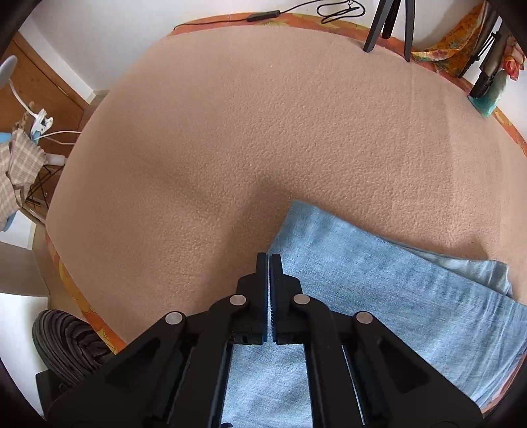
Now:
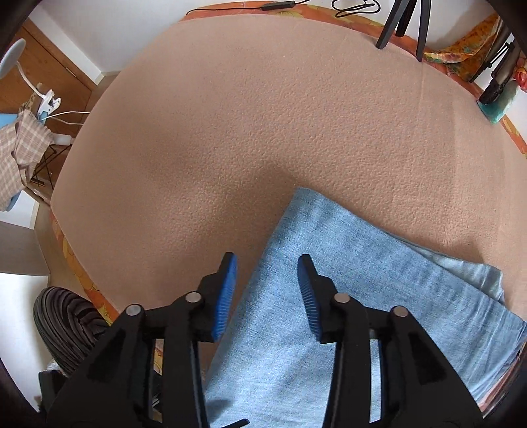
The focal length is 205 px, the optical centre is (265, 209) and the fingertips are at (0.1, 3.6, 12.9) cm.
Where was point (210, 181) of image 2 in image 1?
[202, 199]
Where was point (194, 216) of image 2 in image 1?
[187, 236]
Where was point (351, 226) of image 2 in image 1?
[351, 238]
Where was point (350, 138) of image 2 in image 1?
[344, 145]
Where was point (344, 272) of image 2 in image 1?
[345, 286]
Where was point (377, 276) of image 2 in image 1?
[381, 286]
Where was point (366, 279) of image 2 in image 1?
[369, 291]
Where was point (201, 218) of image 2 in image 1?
[194, 237]
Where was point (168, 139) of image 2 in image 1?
[159, 158]
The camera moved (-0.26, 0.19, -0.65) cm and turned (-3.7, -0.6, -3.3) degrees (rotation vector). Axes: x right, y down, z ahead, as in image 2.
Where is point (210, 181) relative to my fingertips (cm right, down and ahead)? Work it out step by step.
Same point in image 1: (202, 199)
Lens distortion: small
Corrected for the turn = (202, 199) rotated by (3.7, 0.6, 3.3) degrees = (205, 182)
Disparity in x = 205 - 210 = -5 px, too small to triangulate
Depth: about 17.9 cm
Right of the camera: about -4.9 cm
Down from the camera: about -2.6 cm
From the fingertips = (right, down, depth) - fingertips = (-4.9, -2.6, 17.9) - (0.1, 3.6, 12.9) = (-5.0, -6.2, 5.0) cm
If I closed now, would that point be between the fingertips? no
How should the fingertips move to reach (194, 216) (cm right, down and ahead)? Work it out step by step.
Same point in image 1: (187, 236)
Lens distortion: small
Corrected for the turn = (187, 236) rotated by (3.7, 0.6, 3.3) degrees = (189, 218)
Disparity in x = 189 - 194 = -5 px, too small to triangulate
Depth: about 17.4 cm
Right of the camera: about -6.3 cm
Down from the camera: about 0.6 cm
From the fingertips = (right, down, depth) - fingertips = (-6.3, 0.6, 17.4) - (0.1, 3.6, 12.9) = (-6.4, -3.0, 4.5) cm
If I closed now, would that point be between the fingertips? no
